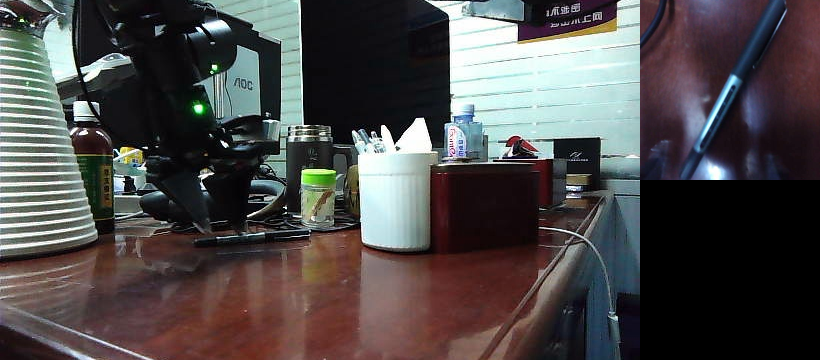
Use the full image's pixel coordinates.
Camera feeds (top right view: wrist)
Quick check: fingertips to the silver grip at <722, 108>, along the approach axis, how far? 24mm.
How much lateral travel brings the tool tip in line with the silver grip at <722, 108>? Right 3mm.
